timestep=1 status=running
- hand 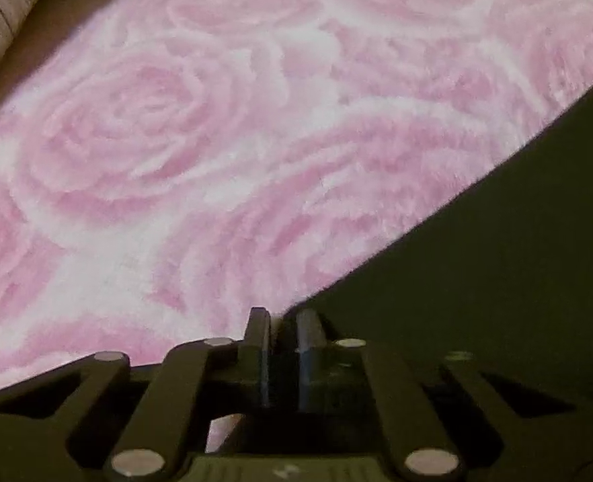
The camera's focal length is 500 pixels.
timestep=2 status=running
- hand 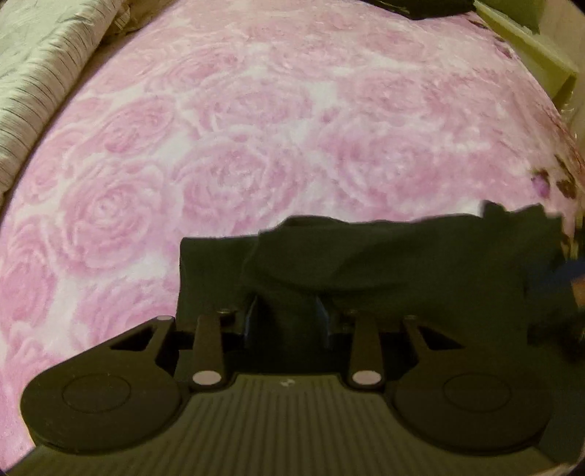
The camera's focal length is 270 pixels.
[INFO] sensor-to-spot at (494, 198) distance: 0.199m
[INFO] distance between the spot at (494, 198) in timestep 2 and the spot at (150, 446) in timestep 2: 0.282m
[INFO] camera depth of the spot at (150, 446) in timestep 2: 0.038m
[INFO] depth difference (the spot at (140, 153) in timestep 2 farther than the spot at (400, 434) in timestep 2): 0.189m
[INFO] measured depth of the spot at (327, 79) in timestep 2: 0.261m
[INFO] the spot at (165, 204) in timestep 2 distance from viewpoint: 0.206m
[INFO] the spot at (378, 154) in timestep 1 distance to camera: 0.188m
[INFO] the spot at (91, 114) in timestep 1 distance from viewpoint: 0.221m
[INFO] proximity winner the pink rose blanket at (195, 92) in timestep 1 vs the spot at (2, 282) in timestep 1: the spot at (2, 282) in timestep 1
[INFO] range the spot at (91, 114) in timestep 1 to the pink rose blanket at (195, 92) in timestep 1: 0.053m
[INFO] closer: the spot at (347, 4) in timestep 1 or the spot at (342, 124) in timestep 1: the spot at (342, 124) in timestep 1
